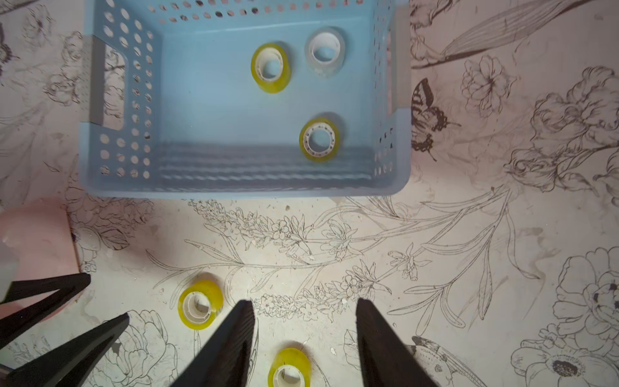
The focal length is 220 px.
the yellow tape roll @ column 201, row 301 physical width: 2 inches.
